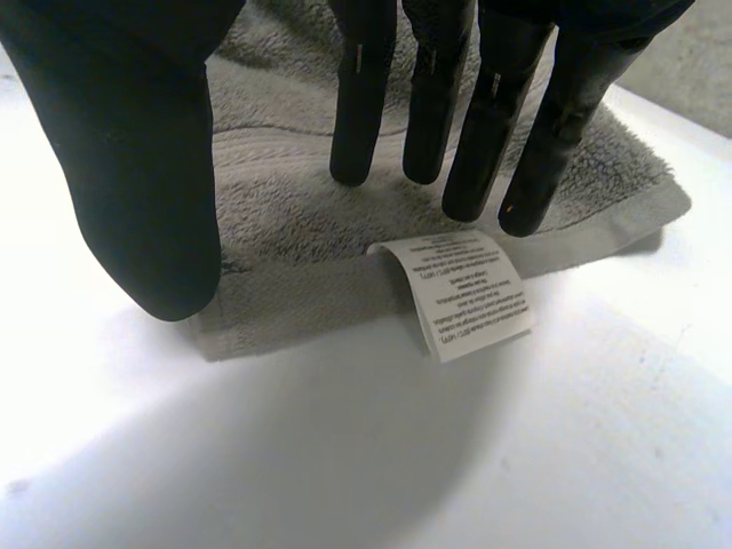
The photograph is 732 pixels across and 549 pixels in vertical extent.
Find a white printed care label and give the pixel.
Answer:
[463,292]

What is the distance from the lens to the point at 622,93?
0.590 metres

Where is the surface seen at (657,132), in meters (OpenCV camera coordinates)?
(0.344, -0.162, 0.520)

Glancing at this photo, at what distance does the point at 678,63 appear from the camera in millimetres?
562

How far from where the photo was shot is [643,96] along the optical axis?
0.596m

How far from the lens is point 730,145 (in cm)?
53.0

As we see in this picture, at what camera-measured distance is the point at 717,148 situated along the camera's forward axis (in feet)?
1.710

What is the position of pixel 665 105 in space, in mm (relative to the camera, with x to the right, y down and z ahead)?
(396, -216, 583)

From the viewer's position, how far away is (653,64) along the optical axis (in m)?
0.579

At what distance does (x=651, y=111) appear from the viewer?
563 mm

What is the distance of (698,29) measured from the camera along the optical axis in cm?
54.0
